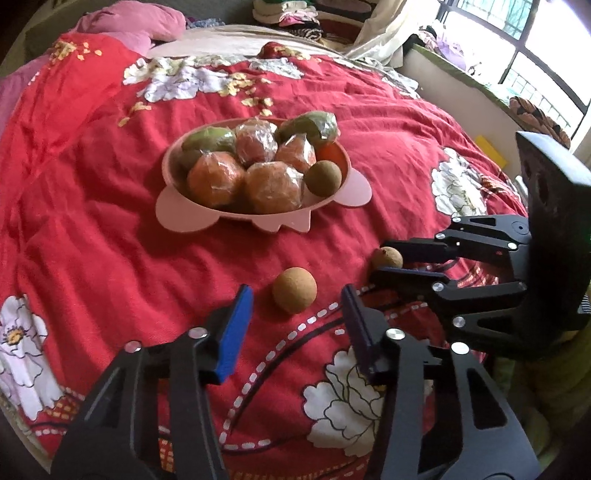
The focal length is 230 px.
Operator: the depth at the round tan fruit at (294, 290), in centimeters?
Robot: 12.4 cm
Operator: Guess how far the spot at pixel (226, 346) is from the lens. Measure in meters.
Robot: 0.072 m
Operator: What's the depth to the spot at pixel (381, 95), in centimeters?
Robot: 37.3 cm
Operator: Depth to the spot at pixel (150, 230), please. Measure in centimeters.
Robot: 13.2 cm
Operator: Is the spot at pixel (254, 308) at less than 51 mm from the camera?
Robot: no
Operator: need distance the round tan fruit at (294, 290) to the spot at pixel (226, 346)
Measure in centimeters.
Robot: 5.9 cm
